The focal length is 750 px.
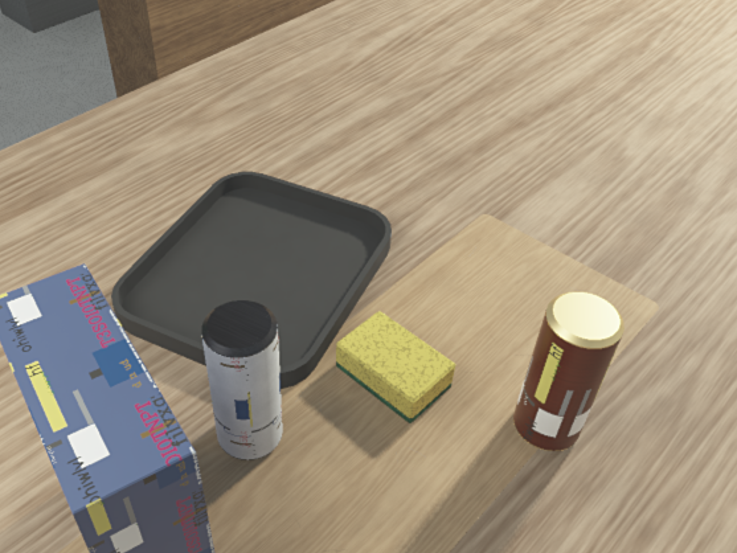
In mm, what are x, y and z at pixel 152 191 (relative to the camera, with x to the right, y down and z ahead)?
(-244, -97, 828)

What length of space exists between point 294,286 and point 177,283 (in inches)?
4.50

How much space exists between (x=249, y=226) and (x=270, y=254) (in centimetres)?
5.0

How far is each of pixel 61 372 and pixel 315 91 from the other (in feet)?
2.260

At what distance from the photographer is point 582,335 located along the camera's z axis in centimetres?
52.4

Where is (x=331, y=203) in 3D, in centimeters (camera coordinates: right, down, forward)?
(-4.0, -7.9, 80.3)

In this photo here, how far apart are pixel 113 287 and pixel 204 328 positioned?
24.8 cm

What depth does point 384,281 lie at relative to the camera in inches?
29.29

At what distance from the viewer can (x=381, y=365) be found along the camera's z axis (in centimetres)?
62.6

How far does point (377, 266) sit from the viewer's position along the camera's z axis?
748 mm

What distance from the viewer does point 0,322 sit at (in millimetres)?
405

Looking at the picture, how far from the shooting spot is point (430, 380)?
0.619 meters

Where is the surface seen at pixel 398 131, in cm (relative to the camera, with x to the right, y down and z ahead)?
(3.8, -18.1, 93.7)

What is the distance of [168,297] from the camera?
70.8 cm

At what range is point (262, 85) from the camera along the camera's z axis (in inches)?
39.54

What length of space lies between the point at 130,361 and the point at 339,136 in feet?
1.910

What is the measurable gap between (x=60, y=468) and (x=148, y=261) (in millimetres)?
402

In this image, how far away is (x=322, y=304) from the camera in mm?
711
